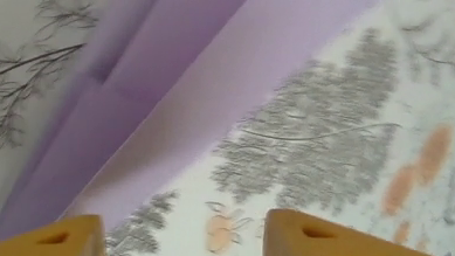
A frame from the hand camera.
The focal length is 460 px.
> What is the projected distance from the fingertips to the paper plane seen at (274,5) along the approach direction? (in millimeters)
85 millimeters.
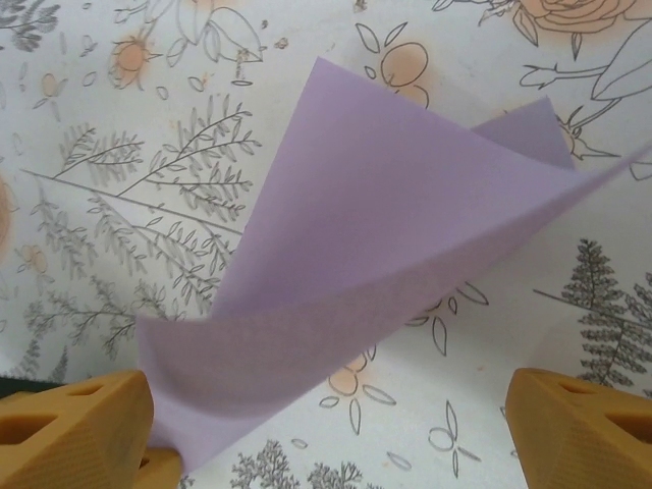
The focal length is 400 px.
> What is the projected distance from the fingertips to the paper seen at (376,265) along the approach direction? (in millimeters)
29 millimeters.
